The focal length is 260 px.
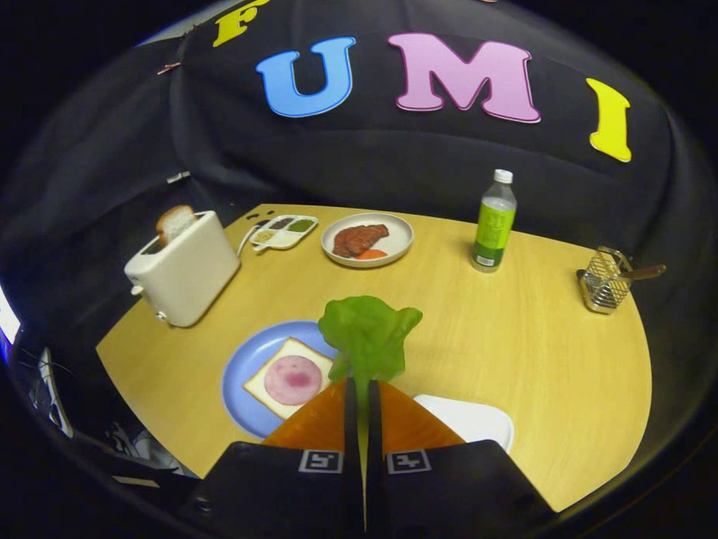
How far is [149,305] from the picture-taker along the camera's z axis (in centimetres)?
47.2

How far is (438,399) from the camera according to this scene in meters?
0.259

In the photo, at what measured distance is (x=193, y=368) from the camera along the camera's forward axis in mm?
335

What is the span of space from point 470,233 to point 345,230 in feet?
0.983

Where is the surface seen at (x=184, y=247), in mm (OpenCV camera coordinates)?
(-303, -49, 369)

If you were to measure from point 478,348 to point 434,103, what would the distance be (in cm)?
60.4

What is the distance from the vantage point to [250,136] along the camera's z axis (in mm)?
696

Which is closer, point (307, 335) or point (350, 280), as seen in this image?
point (307, 335)

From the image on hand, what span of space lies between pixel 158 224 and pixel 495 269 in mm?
639

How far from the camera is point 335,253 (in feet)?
1.757

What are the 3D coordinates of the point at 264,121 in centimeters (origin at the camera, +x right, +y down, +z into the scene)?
(-29.9, -54.1, 64.1)

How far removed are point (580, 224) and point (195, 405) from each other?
39.20 inches

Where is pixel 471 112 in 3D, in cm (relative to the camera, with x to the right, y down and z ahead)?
(25.8, -43.0, 45.1)

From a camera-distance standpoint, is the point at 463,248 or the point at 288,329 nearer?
the point at 288,329

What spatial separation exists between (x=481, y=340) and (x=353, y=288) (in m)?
0.239

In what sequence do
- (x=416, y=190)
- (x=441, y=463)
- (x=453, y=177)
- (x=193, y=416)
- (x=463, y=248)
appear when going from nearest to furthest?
(x=441, y=463) < (x=193, y=416) < (x=463, y=248) < (x=453, y=177) < (x=416, y=190)

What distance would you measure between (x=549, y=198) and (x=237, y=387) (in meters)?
0.814

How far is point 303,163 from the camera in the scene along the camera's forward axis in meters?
0.721

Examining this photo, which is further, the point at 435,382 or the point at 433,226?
the point at 433,226

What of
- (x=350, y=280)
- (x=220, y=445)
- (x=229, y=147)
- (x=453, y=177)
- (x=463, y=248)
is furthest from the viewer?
(x=229, y=147)

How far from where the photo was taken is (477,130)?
1.570ft

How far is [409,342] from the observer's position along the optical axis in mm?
350

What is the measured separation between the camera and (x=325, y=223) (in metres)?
0.673
